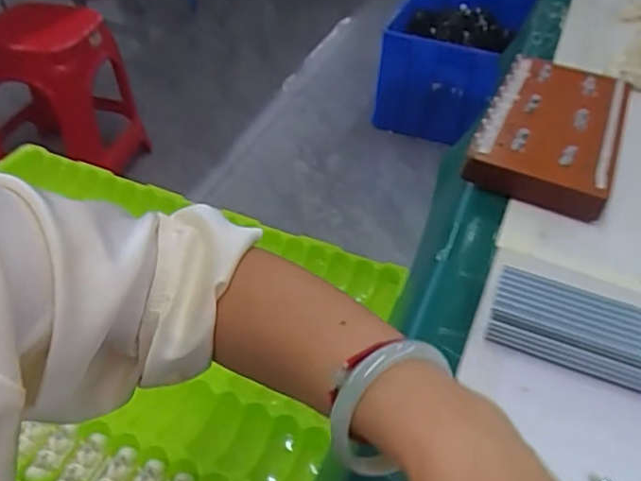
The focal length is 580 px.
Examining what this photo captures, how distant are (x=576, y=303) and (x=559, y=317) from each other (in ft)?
0.05

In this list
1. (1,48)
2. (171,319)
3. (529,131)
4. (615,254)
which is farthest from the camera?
(1,48)

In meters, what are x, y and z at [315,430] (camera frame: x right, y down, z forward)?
(-0.005, 0.178, 0.551)

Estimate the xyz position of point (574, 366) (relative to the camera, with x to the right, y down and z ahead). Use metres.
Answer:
(0.158, 0.078, 0.367)

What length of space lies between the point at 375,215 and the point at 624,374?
4.899 ft

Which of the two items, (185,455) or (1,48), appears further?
(1,48)

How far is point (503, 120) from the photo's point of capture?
527 mm

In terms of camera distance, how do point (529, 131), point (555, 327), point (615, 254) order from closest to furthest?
1. point (555, 327)
2. point (615, 254)
3. point (529, 131)

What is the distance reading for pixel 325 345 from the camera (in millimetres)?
258

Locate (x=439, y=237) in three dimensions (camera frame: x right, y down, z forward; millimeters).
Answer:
(98, -2, 481)

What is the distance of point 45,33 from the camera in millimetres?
1467

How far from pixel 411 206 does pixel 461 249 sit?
138.5cm

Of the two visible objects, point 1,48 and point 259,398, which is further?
point 1,48

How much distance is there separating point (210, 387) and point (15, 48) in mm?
1294

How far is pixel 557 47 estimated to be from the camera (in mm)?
758

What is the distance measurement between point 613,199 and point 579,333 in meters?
0.16

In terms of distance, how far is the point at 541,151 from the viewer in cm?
50.1

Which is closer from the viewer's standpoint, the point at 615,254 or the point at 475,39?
the point at 615,254

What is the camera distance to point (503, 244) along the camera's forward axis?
45.4cm

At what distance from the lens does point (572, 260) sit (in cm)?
44.0

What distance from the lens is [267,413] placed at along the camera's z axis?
0.57 meters

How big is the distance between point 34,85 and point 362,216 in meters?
1.00

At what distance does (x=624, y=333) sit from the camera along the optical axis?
0.37 metres
